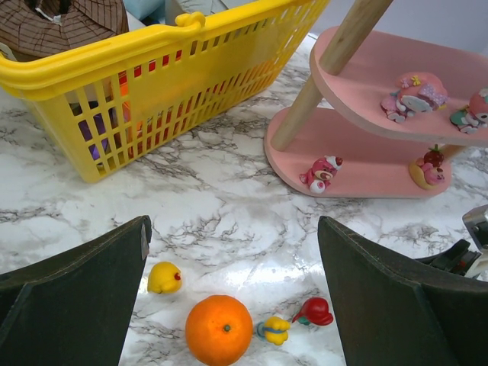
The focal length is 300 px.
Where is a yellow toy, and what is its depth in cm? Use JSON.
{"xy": [165, 276], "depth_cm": 33.4}
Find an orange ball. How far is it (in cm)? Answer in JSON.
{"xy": [219, 329], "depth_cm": 31.1}
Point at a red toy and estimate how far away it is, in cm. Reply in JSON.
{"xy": [314, 312], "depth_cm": 37.3}
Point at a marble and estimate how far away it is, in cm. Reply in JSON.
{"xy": [238, 230], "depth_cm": 44.0}
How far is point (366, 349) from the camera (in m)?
0.092
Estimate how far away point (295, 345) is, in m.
0.393
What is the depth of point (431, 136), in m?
0.358
